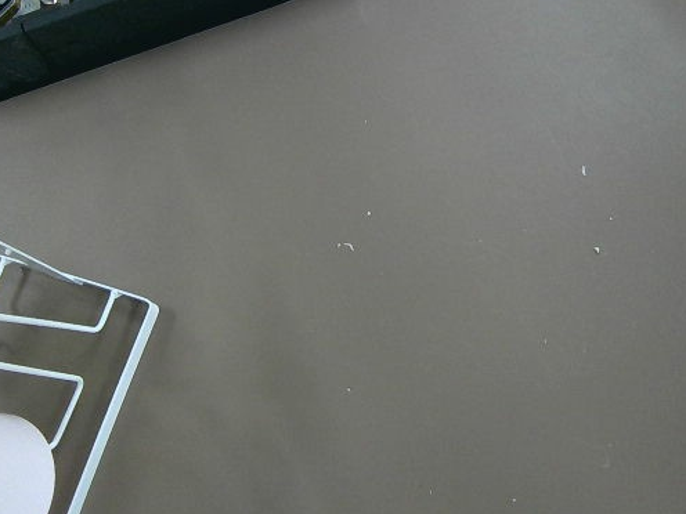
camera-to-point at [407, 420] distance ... 38.9 centimetres
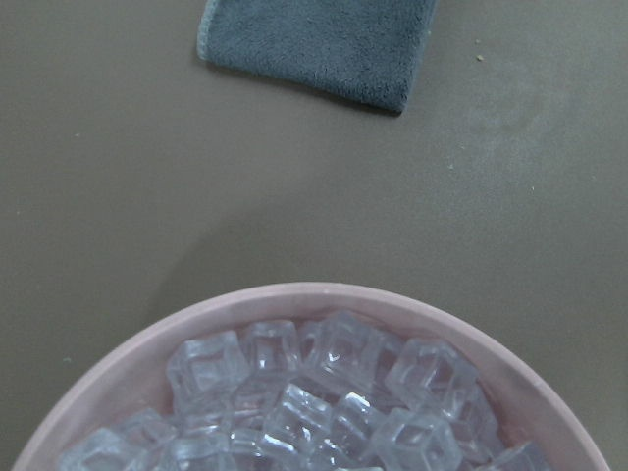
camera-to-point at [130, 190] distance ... 25.3 centimetres
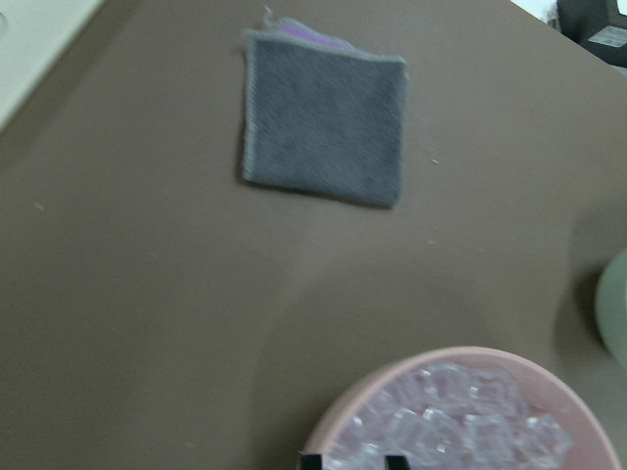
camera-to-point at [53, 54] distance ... 29.5 centimetres
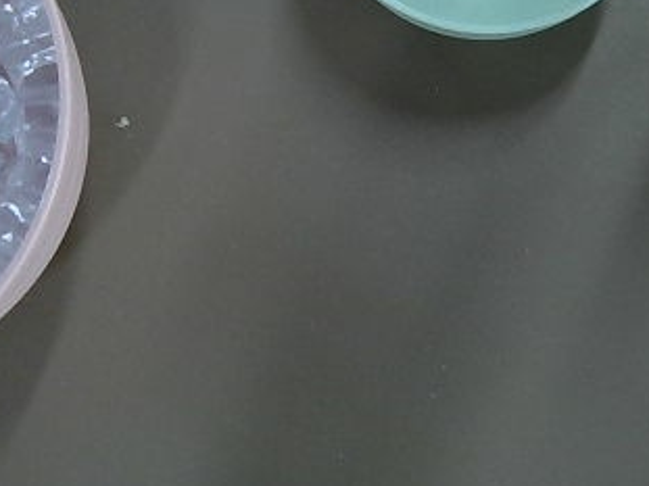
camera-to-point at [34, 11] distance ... 34.6 centimetres
